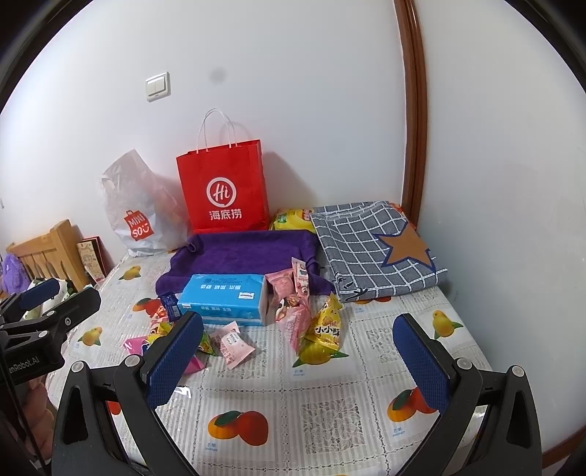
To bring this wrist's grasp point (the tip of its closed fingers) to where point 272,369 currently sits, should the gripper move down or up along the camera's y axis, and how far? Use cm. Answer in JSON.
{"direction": "down", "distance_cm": 14.4}

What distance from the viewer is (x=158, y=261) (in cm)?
57.0

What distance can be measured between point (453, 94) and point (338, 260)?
0.53 m

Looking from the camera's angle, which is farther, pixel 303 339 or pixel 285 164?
pixel 285 164

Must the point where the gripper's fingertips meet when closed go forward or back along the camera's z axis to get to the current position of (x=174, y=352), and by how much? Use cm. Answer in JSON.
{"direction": "back", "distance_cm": 5.3}

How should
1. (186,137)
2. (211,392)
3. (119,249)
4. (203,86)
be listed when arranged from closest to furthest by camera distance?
(211,392) < (203,86) < (186,137) < (119,249)

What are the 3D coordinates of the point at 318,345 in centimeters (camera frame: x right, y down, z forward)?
(3.4, 15.7, 34.2)

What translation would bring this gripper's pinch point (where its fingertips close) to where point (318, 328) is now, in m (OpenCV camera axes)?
(0.032, 0.090, 0.212)

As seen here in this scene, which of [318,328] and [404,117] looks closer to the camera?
[318,328]

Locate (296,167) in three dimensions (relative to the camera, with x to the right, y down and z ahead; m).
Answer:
(-0.003, -0.248, 0.658)

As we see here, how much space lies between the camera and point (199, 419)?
0.742 feet

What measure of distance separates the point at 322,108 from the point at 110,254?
1044mm

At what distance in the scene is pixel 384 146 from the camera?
0.63 meters

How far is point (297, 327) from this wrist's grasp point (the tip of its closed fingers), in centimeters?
20.9

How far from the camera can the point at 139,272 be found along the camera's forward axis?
523 millimetres

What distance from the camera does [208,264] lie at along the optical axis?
54.3cm

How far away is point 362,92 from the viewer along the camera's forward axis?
21.23 inches

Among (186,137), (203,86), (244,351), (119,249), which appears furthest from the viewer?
(119,249)

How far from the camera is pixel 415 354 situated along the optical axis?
0.08 metres

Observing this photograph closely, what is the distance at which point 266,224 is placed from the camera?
622 mm

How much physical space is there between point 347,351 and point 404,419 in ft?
0.48

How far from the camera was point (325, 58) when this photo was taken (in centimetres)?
48.0

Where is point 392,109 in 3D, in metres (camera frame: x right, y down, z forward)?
(0.299, -0.438, 0.565)

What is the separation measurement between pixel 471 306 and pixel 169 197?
34.93 inches

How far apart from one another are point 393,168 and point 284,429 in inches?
29.49

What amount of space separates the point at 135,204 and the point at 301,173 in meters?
0.50

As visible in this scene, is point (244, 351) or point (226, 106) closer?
point (244, 351)
